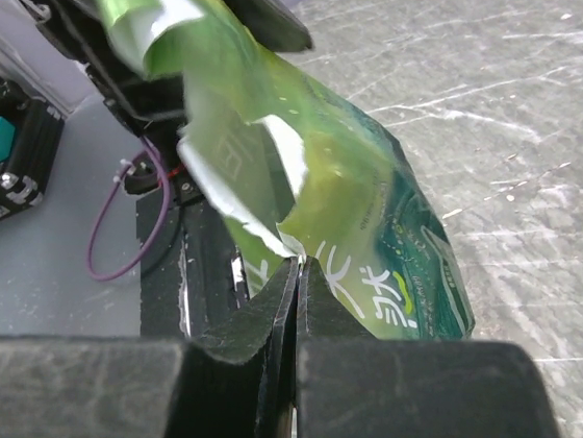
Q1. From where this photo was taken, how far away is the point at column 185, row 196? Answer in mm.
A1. ~499mm

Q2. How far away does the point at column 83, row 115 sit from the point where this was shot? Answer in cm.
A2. ~73.7cm

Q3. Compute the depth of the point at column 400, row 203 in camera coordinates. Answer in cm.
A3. ~19.3cm

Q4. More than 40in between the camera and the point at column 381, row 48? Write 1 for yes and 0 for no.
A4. 0

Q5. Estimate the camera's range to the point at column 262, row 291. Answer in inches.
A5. ~4.2in

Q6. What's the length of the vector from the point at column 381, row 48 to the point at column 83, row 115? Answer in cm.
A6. ~52.7cm

